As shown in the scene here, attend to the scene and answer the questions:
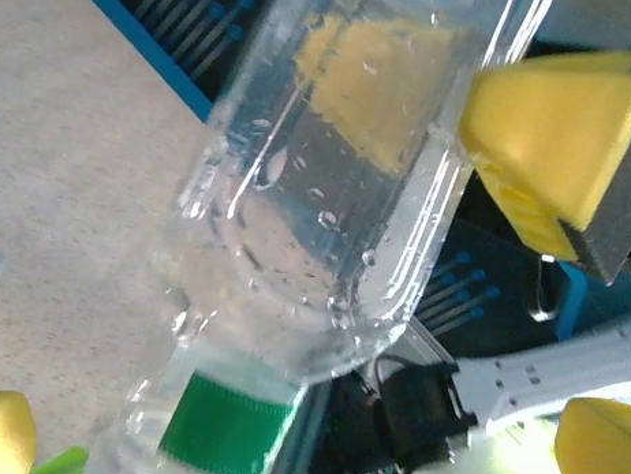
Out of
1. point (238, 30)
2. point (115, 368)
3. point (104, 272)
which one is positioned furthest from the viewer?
point (238, 30)

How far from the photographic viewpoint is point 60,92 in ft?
1.70

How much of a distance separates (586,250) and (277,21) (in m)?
0.09

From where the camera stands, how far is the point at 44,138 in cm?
47.4

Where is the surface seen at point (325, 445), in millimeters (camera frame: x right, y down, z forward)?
(10, 208, 532)

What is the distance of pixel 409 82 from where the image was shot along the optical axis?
11.1 cm

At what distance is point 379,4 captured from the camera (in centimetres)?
10.7

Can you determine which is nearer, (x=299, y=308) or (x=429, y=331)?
(x=299, y=308)

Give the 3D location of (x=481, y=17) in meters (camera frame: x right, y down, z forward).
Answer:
(0.035, -0.047, 0.114)

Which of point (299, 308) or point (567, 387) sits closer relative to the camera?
point (299, 308)

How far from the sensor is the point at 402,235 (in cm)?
11.3

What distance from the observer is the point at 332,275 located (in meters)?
0.11

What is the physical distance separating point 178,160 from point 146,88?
106 mm

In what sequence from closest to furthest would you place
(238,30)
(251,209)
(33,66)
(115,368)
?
(251,209) → (115,368) → (33,66) → (238,30)

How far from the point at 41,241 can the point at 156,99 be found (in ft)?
0.91

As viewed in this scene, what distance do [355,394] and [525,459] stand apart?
49.5cm

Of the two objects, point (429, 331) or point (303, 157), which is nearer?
point (303, 157)

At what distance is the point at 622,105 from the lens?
111mm

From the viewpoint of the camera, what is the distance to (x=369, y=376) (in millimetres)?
630

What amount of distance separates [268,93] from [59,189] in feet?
1.36

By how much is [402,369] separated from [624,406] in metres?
0.43

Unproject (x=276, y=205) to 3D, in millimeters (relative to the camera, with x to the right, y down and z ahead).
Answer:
(-8, -6, 107)

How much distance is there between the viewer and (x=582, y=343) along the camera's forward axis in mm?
476
